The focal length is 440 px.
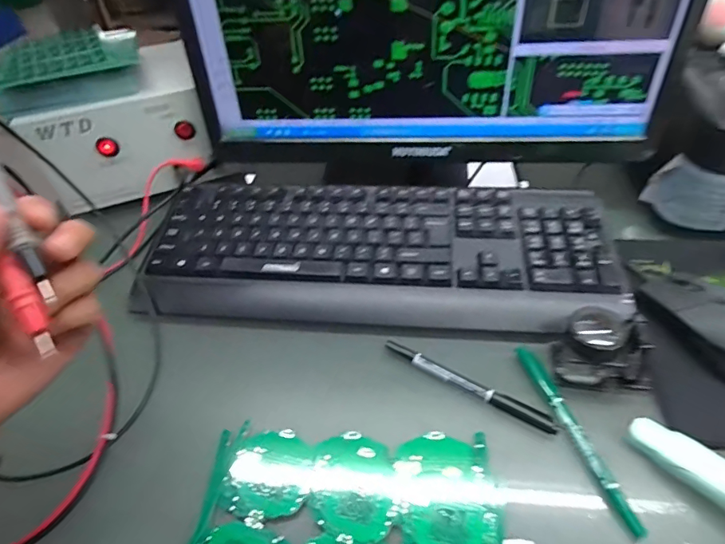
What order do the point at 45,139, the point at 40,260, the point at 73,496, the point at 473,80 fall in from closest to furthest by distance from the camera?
the point at 40,260
the point at 73,496
the point at 473,80
the point at 45,139

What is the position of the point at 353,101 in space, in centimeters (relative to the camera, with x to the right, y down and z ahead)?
(-0.8, -16.4, 42.7)

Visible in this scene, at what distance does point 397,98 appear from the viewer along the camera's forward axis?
1.393ft

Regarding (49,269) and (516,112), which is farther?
(516,112)

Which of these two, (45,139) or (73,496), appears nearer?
(73,496)

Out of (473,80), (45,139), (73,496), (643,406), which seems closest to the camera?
(73,496)

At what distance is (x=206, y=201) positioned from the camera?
1.538 feet

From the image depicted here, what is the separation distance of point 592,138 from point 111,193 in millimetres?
512

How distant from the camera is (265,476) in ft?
0.989

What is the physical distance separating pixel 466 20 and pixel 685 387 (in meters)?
0.343

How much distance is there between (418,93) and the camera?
42.0 cm

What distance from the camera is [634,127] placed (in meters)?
0.410

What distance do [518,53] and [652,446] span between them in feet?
1.060

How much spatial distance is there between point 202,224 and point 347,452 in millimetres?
268

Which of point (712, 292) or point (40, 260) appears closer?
point (40, 260)

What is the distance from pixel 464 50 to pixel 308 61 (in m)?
0.141

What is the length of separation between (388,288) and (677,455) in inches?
9.22

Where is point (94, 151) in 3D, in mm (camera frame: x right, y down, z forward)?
(-285, -128, 474)

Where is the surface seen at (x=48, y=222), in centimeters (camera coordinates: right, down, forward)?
(-16.8, -2.6, 23.7)

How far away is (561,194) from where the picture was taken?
1.447 ft

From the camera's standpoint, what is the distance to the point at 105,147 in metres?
0.476

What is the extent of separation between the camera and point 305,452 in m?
0.313

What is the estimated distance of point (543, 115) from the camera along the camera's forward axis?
16.37 inches
